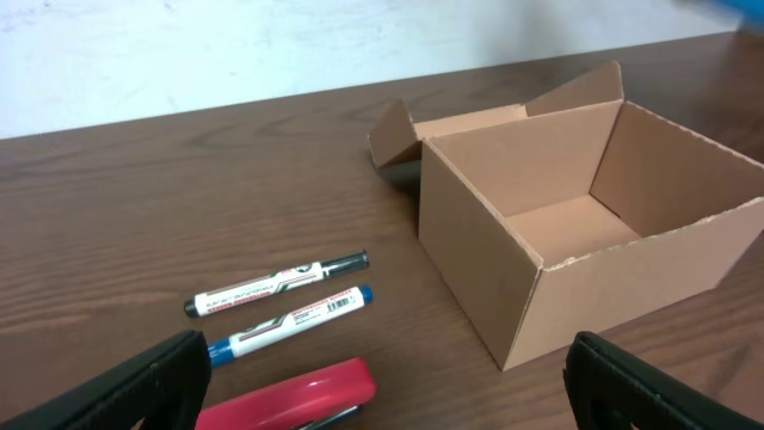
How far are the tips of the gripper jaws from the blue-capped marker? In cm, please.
18.5 cm.
